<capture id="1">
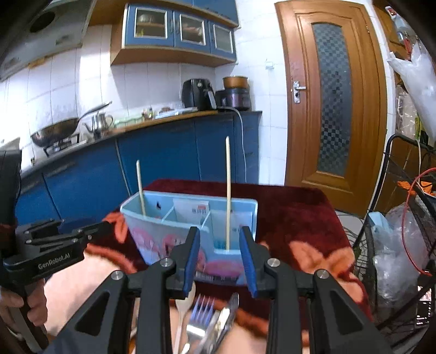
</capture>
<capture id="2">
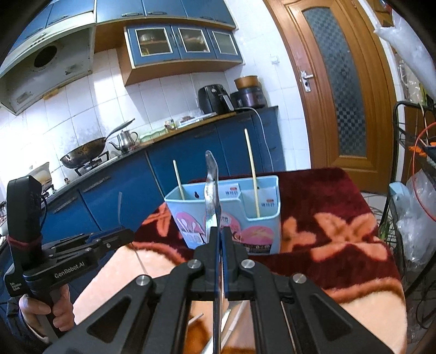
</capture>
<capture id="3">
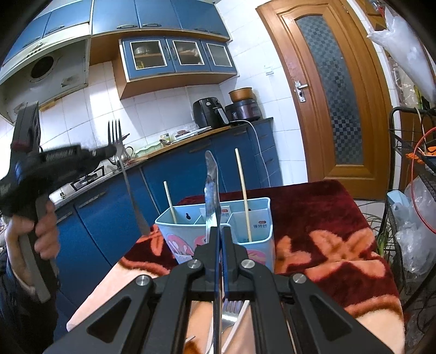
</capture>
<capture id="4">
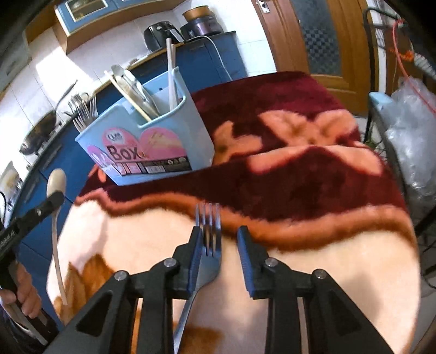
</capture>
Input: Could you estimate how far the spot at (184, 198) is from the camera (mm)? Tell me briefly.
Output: That's 170 mm.
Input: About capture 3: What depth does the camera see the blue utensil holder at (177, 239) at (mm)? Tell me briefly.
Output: The blue utensil holder at (177, 239) sits about 264 mm away.
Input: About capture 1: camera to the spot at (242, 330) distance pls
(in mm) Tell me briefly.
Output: 151 mm from the camera.
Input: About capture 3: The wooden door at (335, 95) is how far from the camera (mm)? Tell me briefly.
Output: Maybe 875 mm.
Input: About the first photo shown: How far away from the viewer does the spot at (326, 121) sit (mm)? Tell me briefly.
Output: It's roughly 1001 mm from the lens.
